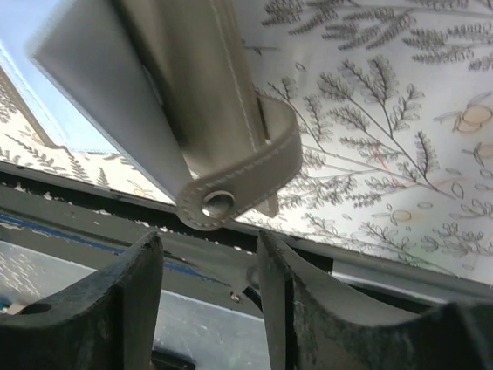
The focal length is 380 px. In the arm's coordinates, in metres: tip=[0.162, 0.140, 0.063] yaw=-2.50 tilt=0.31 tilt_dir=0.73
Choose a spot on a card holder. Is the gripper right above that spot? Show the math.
Card holder: at (139, 51)
Where the gripper would land: (247, 135)
Gap right in the image ≈ -0.034 m
Gap up in the image ≈ 0.059 m
Image right, in the arm's axes = (cos(yaw), sin(yaw)) = (cos(-2.50), sin(-2.50)) = (-0.801, -0.598)
Image up, in the arm's axes = (-sin(yaw), cos(yaw)) = (0.598, -0.801)
Move = gap right * image right + gap up * image up = -0.034 * (-0.801, -0.598) + 0.059 * (0.598, -0.801) = (0.063, -0.027) m
New position = tip + move = (0.162, 0.140) + (0.063, -0.027) = (0.225, 0.113) m
Length of the move = sqrt(0.063^2 + (-0.027)^2) = 0.069 m
Lined up (within 0.02 m)? 0.069 >= 0.02, so no
